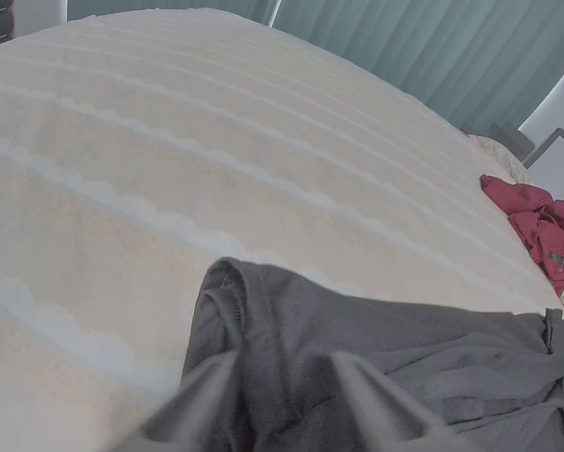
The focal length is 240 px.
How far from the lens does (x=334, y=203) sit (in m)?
0.205

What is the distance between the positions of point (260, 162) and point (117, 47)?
0.348 m

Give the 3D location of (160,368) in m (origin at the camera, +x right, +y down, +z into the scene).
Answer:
(-0.053, 0.061, 0.087)

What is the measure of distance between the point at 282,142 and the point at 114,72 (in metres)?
0.231

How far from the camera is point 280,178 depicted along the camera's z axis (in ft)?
0.652

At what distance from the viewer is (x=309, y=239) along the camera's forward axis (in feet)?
0.549

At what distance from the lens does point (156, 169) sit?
6.19 inches

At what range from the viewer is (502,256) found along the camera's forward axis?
29.7 cm

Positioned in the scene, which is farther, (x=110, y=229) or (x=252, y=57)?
(x=252, y=57)

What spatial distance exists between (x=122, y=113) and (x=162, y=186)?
0.106 m

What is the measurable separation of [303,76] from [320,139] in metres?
0.265

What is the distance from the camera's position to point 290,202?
184 mm

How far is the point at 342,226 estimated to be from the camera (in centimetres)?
18.9

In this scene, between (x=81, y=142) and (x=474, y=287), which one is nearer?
(x=81, y=142)

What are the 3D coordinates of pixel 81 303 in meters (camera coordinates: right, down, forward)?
(-0.094, 0.035, 0.089)

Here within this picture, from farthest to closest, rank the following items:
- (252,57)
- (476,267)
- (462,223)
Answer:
(252,57) → (462,223) → (476,267)

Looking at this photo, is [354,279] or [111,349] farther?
[354,279]

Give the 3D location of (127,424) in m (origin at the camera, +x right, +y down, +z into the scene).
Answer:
(-0.062, 0.078, 0.067)

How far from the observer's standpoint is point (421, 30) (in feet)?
3.328

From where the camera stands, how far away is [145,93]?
21.7cm

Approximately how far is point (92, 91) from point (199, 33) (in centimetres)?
42.2

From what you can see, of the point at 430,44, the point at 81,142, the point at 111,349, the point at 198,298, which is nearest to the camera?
the point at 111,349

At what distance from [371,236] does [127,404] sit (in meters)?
0.197
